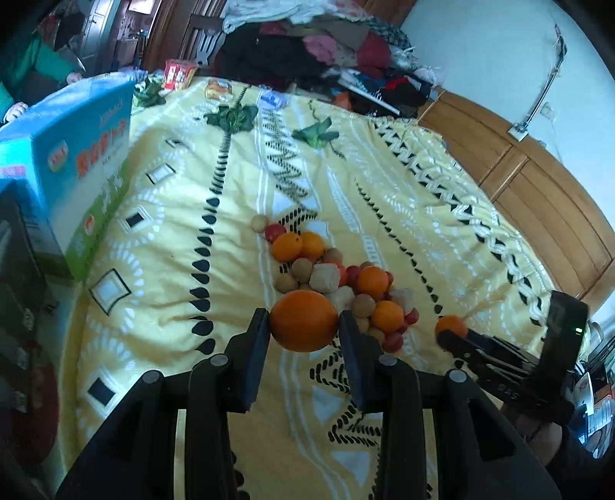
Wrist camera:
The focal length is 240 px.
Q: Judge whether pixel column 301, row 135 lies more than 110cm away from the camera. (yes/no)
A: no
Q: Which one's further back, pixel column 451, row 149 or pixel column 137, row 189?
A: pixel column 451, row 149
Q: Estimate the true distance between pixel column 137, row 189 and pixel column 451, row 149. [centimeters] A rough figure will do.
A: 131
